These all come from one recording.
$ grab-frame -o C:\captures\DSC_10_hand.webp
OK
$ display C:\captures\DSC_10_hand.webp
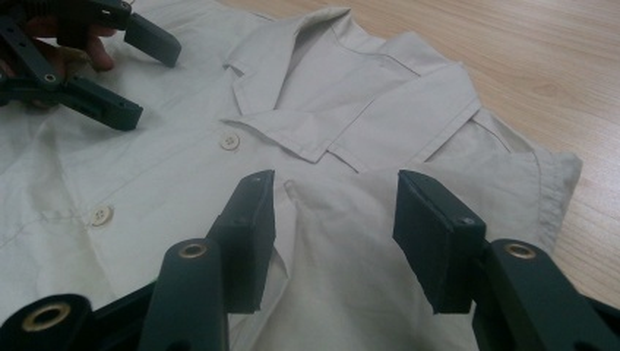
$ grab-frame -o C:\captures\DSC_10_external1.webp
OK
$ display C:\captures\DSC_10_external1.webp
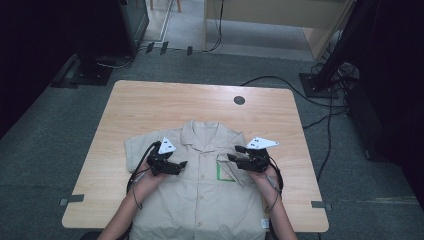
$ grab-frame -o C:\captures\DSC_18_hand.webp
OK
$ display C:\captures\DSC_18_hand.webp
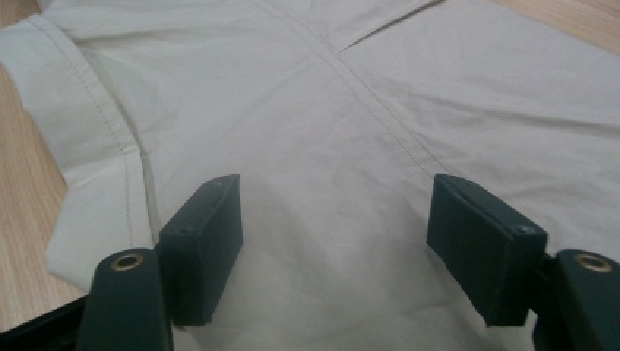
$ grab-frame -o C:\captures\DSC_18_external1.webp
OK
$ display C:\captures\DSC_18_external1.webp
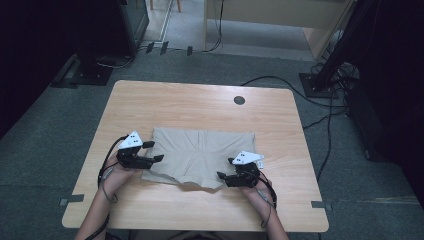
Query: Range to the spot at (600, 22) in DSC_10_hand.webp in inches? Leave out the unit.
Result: 9
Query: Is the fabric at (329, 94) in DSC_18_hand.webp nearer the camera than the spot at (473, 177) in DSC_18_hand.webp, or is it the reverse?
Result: spot at (473, 177) in DSC_18_hand.webp
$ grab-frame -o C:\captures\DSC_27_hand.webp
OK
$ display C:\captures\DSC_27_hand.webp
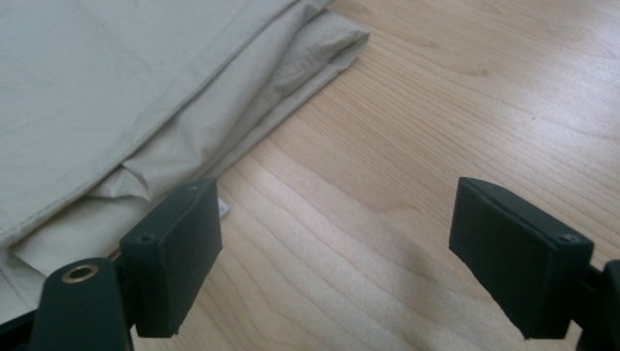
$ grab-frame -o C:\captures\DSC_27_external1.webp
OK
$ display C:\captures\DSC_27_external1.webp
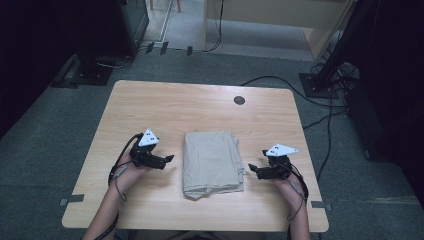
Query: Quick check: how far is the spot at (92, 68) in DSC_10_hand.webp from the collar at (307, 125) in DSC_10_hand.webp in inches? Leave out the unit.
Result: 8
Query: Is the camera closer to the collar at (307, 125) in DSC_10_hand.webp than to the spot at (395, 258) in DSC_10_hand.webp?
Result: no
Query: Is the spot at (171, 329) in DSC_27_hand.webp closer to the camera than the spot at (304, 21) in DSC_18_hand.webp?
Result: yes
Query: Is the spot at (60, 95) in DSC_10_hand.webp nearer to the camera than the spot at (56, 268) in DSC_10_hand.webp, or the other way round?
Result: spot at (56, 268) in DSC_10_hand.webp
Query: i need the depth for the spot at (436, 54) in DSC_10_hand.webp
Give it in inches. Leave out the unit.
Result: 8
